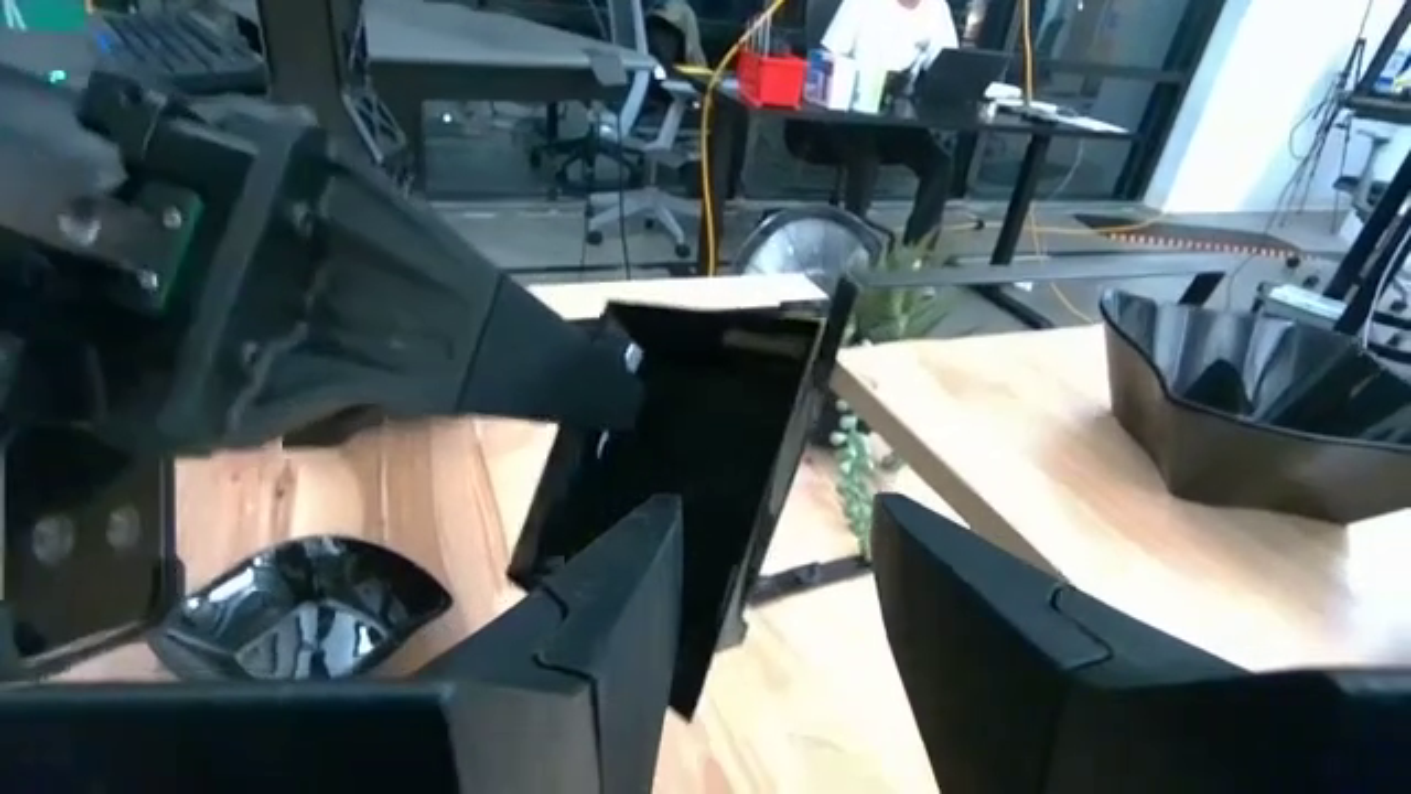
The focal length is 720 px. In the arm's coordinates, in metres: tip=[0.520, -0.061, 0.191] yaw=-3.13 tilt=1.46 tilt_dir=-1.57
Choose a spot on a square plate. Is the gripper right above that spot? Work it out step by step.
Square plate: at (717, 442)
Spot straight below the gripper: (753, 736)
Offset right in the picture ~ -0.011 m
Offset up in the picture ~ 0.025 m
Picture right, in the arm's axes = (cos(yaw), sin(yaw)) = (cos(-3.13), sin(-3.13)) = (-1.000, -0.012)
Picture up, in the arm's axes = (-sin(yaw), cos(yaw)) = (0.012, -1.000)
Move = offset right * picture right + offset up * picture up = -0.011 * (-1.000, -0.012) + 0.025 * (0.012, -1.000) = (0.011, -0.025) m
New position = tip + move = (0.520, -0.061) + (0.011, -0.025) = (0.531, -0.086) m
Length of the move = sqrt(0.011**2 + (-0.025)**2) = 0.027 m
Lined up (within 0.02 m)? 0.027 >= 0.02, so no
